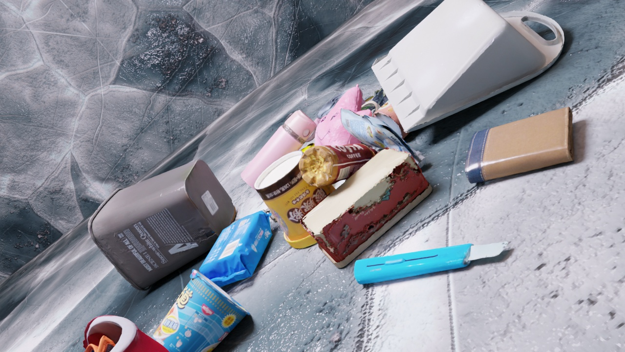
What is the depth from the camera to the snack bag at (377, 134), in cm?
71.0
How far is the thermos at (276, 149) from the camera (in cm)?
100.7
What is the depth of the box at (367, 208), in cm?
60.5
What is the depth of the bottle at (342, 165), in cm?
68.4
